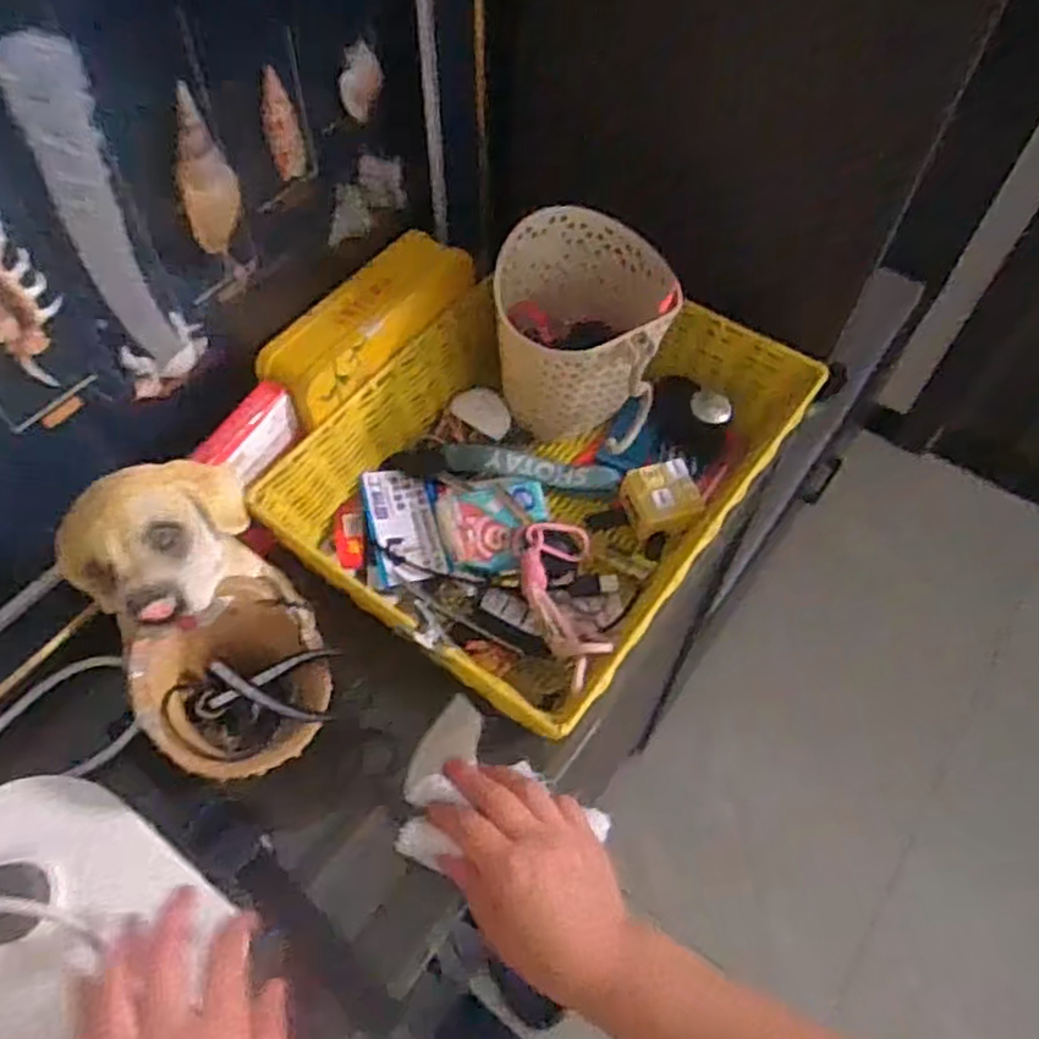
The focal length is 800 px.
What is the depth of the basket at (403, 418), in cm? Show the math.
Edge pixels: (712, 312), (442, 669)
True size ≈ 31.7 cm
Size in the image = √((712 − 442)² + (669 − 312)²) = 448 px
Distance from the camera = focal length × true size ÷ size in the image = 800 × 31.7 ÷ 448 = 56.6 cm
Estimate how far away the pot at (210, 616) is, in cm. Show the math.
Edge pixels: (121, 469), (278, 767)
True size ≈ 18.4 cm
Size in the image = √((278 − 121)² + (767 − 469)²) = 337 px
Distance from the camera = focal length × true size ÷ size in the image = 800 × 18.4 ÷ 337 = 43.7 cm
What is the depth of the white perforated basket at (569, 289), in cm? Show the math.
Edge pixels: (567, 204), (567, 441)
True size ≈ 16.9 cm
Size in the image = 441 − 204 = 237 px
Distance from the camera = focal length × true size ÷ size in the image = 800 × 16.9 ÷ 237 = 57.0 cm
